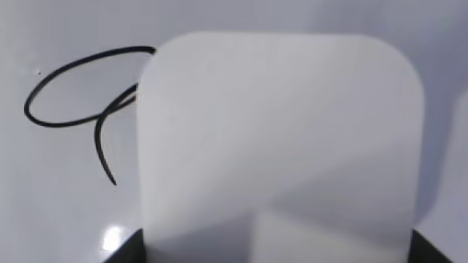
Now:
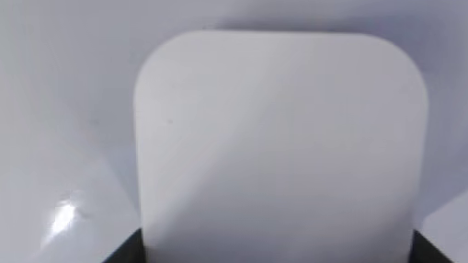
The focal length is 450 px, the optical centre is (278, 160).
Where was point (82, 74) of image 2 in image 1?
[17, 24]
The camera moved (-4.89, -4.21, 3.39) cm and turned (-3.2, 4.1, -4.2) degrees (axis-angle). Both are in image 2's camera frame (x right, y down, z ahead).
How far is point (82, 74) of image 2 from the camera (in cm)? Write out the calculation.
Same point in image 1: (17, 24)
Lens distortion: small
Corrected for the turn = (17, 24) rotated by (3.2, -4.1, 4.2) degrees = (-21, -32)
Shift in y = -32 − 74 = -106 px
Pixels from centre = -32 − 160 = -192 px
Depth = (focal length × move down − pixels from centre × move ahead) ÷ shift = (450 × (-4.21) − (-192) × 3.39) ÷ (-106) = (-1894.5 − (-650.88)) ÷ (-106) = -1243.62 ÷ (-106) = 11.7 cm
